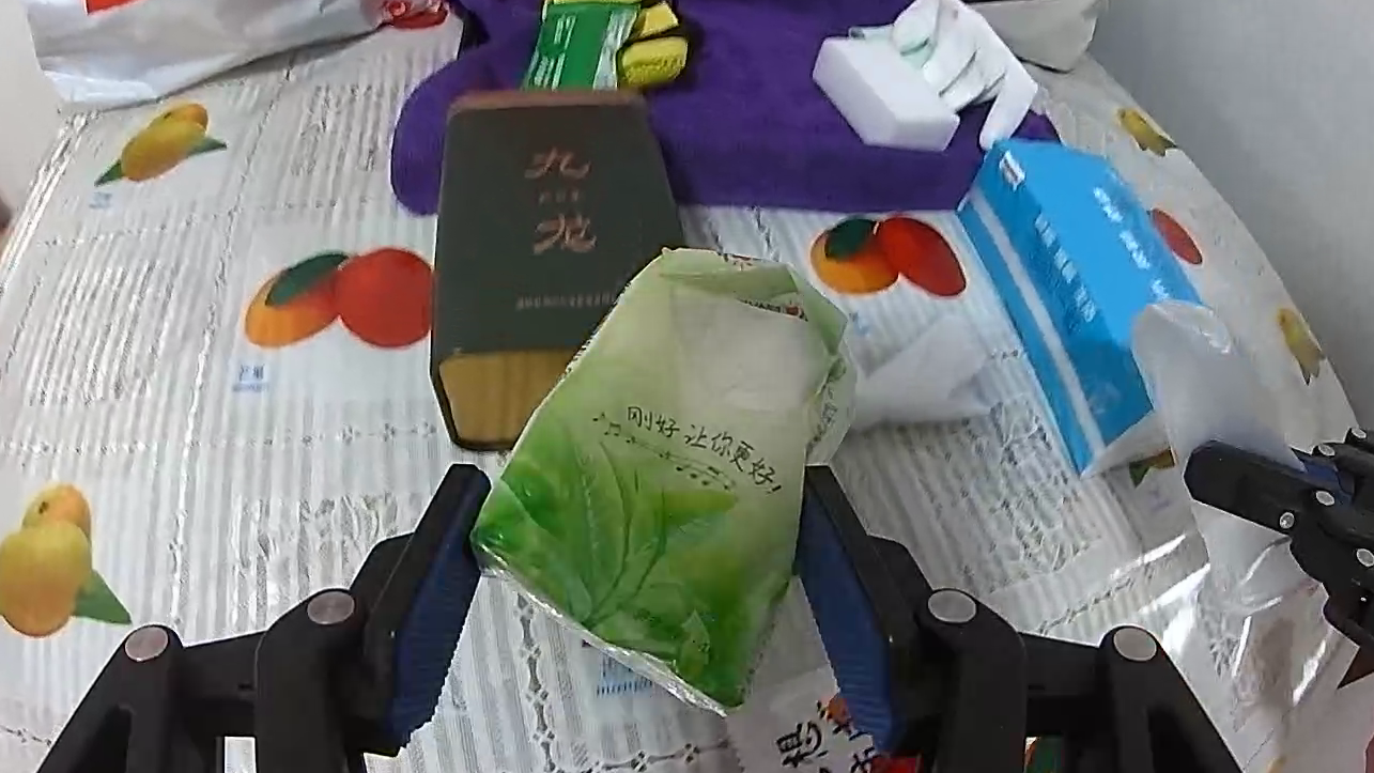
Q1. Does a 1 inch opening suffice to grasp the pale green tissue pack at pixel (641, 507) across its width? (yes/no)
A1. no

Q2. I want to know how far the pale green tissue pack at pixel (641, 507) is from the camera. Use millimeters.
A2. The camera sees the pale green tissue pack at pixel (641, 507) at a depth of 106 millimeters.

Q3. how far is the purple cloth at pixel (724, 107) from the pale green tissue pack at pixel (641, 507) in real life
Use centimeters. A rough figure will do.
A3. The actual distance between the pale green tissue pack at pixel (641, 507) and the purple cloth at pixel (724, 107) is close to 28 centimeters.

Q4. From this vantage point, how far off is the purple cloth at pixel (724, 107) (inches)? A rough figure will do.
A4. Along the camera's viewing axis, the purple cloth at pixel (724, 107) is 14 inches out.

